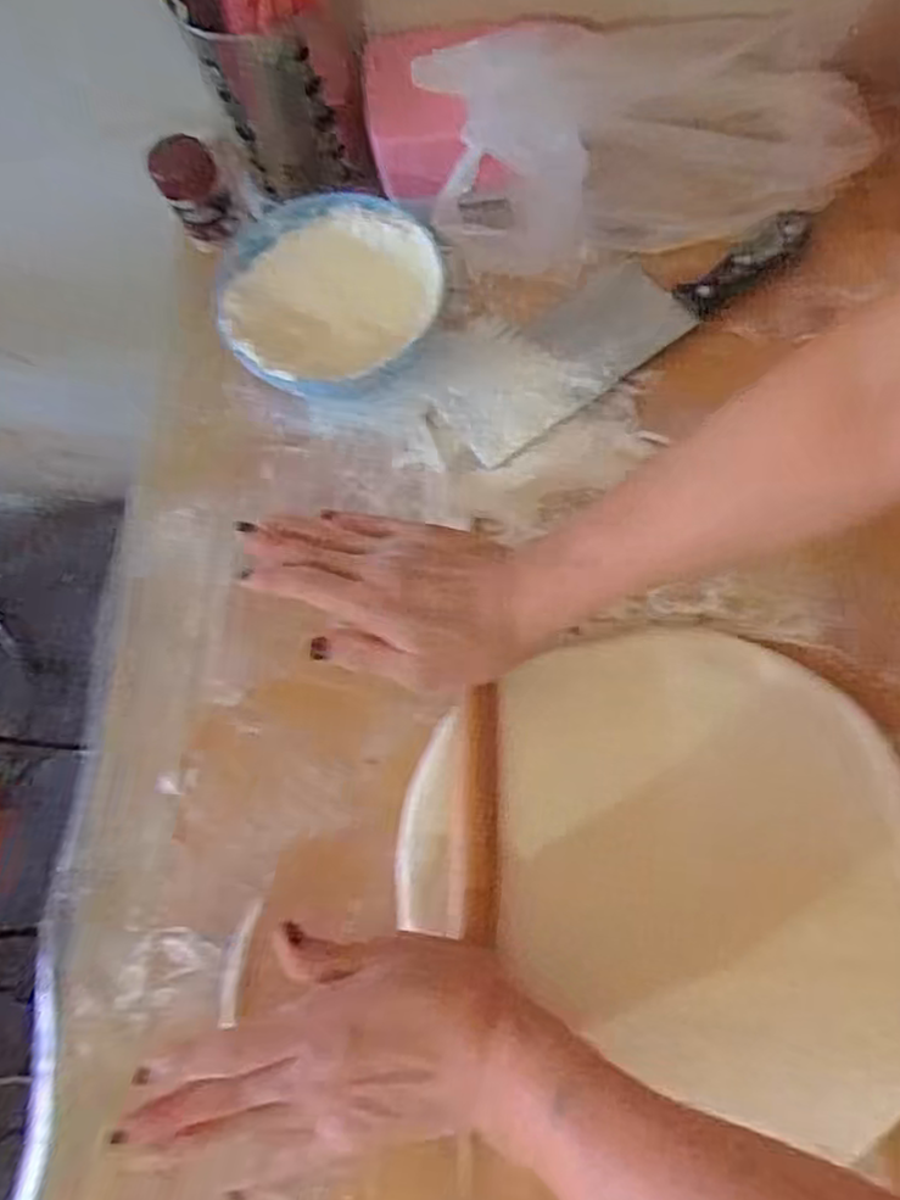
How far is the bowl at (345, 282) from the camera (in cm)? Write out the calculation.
Endpoints: (216, 295), (446, 294)
True span: about 15.6 cm
Span in the image = sqrt((446 - 216)^2 + (295 - 294)^2) = 230 px
Focal length: about 850 px
Depth = focal length * true span / span in the image = 850 * 15.6 / 230 = 57.7 cm
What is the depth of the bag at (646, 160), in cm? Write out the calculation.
Endpoints: (437, 207), (879, 140)
True span: about 31.9 cm
Span in the image = sqrt((879 - 437)^2 + (207 - 140)^2) = 447 px
Depth = focal length * true span / span in the image = 850 * 31.9 / 447 = 60.7 cm
